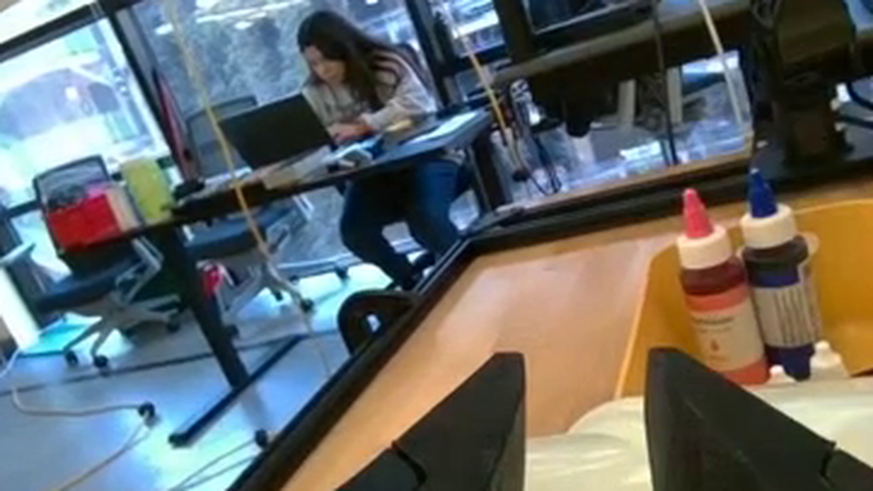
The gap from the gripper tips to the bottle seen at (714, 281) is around three hundred forty millimetres.
